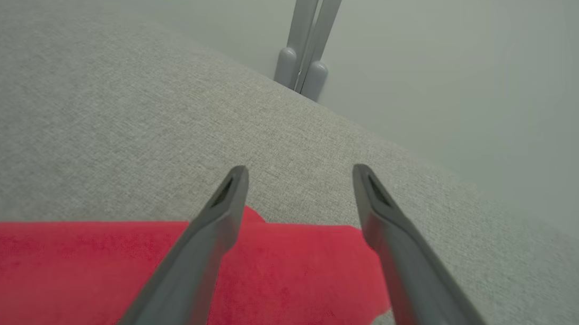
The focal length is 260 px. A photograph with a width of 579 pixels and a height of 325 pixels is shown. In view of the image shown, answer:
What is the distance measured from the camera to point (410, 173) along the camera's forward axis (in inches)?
9.62

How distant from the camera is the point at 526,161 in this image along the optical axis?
1.565ft

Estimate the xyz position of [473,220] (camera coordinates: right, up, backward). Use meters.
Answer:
(0.164, -0.052, -0.231)

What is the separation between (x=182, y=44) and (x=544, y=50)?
0.491 meters

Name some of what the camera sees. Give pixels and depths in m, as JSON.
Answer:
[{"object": "grey metal post", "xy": [299, 29], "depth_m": 0.492}]

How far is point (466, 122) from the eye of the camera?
0.477 meters

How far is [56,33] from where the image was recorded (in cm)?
23.0

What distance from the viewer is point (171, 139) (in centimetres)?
19.2

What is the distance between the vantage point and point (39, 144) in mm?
163

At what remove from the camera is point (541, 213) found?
1.757 ft

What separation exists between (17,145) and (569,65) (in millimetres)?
624

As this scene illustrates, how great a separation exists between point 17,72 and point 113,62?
0.222ft

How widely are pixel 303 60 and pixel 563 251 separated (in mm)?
476

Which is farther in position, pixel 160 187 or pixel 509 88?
pixel 509 88

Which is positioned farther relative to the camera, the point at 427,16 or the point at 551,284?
the point at 427,16

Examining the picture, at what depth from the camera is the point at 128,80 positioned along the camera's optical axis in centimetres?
21.8

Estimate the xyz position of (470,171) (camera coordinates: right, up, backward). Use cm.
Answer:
(38.0, -2.0, -54.3)

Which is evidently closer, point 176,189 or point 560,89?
point 176,189
